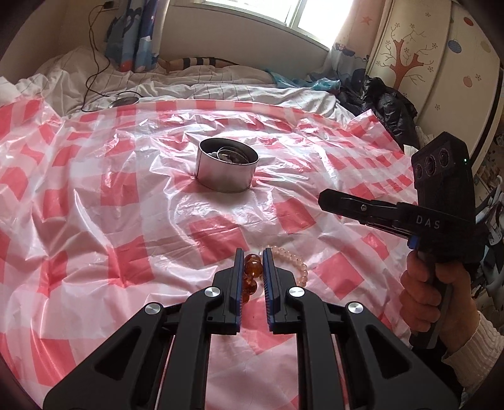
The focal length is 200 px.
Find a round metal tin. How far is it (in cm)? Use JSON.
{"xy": [227, 168], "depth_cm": 26.7}
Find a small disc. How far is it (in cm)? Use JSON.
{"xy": [124, 101], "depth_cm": 44.1}
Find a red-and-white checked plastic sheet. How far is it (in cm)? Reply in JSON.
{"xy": [125, 196], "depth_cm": 22.0}
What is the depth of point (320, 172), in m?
0.379
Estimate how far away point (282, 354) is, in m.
0.136
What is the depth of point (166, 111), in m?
0.426
